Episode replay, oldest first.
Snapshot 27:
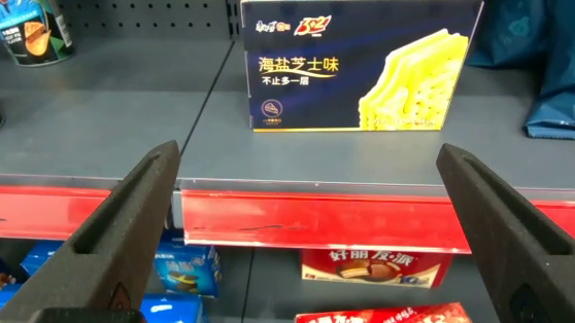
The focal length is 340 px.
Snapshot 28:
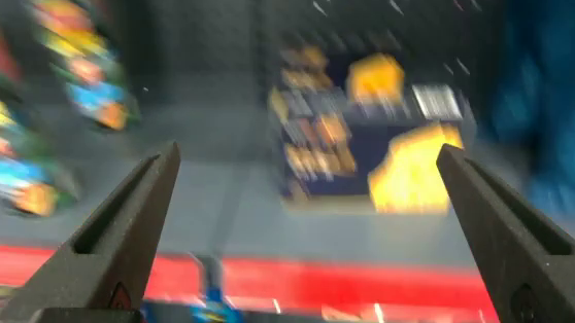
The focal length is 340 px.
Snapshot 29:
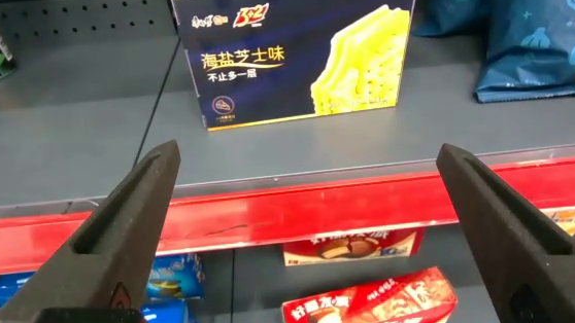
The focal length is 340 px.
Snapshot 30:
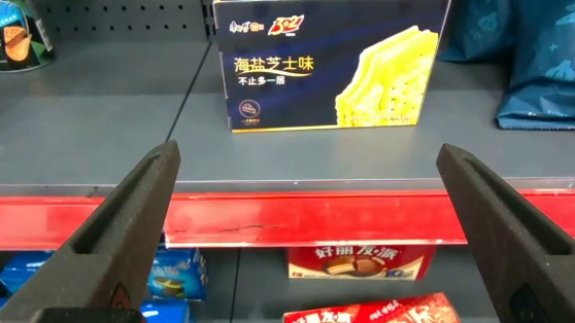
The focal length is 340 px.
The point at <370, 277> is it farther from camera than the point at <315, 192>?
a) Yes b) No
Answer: a
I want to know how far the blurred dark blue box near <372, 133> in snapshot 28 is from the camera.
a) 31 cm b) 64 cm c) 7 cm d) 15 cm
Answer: a
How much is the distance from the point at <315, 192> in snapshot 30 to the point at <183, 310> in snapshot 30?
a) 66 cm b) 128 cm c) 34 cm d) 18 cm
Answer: c
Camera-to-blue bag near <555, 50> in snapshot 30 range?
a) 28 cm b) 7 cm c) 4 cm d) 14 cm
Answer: a
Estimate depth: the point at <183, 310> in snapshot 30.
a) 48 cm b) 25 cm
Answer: a
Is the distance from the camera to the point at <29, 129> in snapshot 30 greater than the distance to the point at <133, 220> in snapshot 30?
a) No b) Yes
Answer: b
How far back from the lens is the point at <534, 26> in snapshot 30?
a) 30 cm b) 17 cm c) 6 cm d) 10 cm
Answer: a
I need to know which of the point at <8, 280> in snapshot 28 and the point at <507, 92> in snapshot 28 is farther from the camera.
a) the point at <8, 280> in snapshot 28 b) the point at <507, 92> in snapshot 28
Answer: b
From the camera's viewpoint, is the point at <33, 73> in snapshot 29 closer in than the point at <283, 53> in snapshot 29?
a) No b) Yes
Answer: a
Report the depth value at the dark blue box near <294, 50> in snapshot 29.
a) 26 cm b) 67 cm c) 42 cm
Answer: a
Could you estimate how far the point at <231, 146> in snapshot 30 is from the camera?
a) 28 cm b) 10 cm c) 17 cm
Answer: a
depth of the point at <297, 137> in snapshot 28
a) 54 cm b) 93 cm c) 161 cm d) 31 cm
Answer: d
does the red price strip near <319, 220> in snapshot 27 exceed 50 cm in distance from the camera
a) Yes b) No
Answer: b
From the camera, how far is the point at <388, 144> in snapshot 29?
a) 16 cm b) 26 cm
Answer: b
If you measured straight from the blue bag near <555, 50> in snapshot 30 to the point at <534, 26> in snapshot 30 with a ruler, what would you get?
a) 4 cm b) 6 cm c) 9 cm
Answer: a
